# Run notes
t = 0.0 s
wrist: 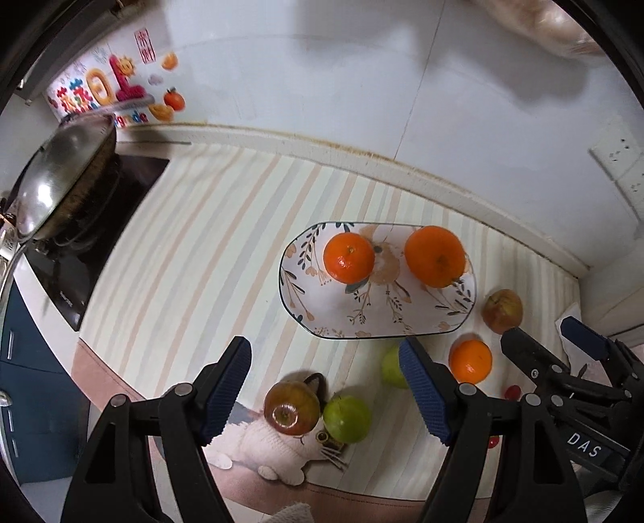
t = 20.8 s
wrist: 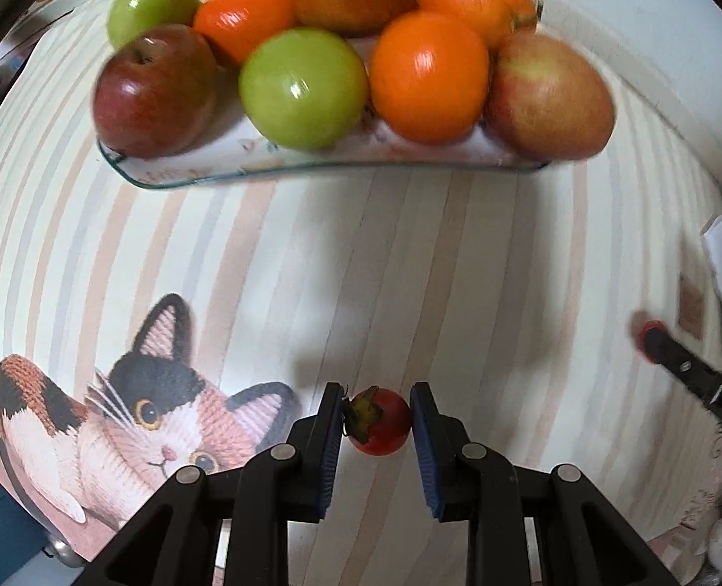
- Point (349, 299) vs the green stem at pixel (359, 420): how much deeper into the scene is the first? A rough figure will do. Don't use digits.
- Six centimetres
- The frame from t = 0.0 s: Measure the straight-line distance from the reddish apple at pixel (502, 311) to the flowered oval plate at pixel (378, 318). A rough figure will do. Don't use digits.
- Eighteen centimetres
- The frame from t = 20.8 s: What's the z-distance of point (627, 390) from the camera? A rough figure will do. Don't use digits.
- Nineteen centimetres
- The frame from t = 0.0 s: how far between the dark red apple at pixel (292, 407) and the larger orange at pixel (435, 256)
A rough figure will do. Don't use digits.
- Twenty-three centimetres
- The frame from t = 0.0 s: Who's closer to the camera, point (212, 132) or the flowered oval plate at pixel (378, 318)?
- The flowered oval plate at pixel (378, 318)
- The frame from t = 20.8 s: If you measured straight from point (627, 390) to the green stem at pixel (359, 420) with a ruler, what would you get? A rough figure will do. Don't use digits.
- Twenty-four centimetres
